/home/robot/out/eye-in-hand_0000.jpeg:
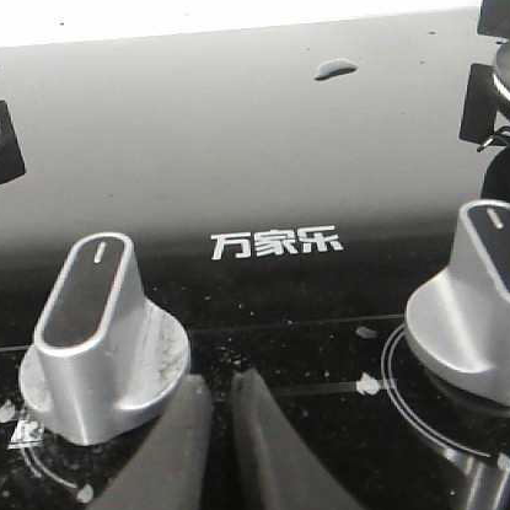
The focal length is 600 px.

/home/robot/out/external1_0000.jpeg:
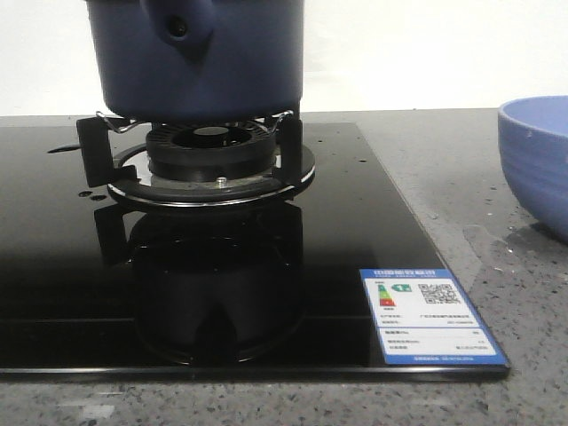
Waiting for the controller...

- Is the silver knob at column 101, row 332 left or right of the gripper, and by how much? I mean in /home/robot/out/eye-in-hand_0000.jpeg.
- left: 0.03 metres
